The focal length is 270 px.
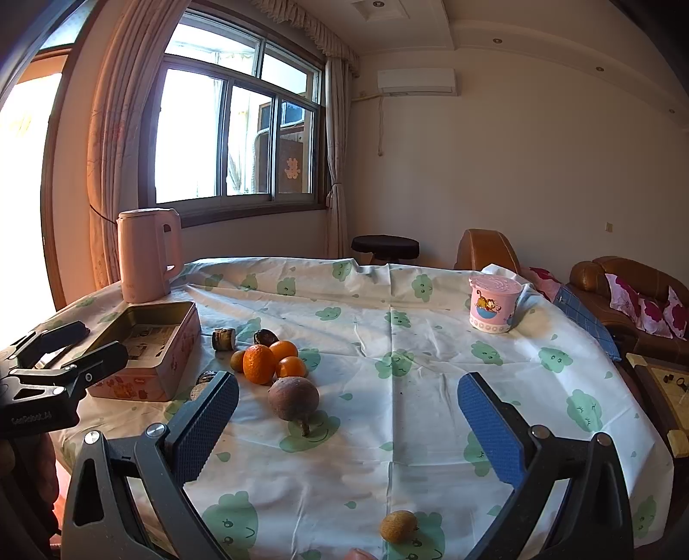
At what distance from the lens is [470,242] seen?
140.1cm

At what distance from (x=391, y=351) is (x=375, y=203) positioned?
8.095ft

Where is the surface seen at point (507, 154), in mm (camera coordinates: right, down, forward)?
(1492, -1321, 1867)

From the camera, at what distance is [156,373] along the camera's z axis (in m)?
0.226

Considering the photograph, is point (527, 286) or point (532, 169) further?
point (532, 169)

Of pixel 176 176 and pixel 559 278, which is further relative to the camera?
pixel 559 278

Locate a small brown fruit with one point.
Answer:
[398, 525]

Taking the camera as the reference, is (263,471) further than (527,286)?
No

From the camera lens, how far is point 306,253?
234.5 cm

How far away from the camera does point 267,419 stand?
0.239 m

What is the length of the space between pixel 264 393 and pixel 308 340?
5.01 inches

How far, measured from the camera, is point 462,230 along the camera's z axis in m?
2.306

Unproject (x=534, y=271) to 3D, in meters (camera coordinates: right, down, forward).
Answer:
(1.298, -0.176, 1.504)

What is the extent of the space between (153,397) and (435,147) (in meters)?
2.698

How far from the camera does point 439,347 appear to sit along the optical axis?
1.229ft

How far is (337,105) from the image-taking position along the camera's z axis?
2.018 m

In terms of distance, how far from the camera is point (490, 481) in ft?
0.534

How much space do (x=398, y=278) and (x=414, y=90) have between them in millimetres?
2498
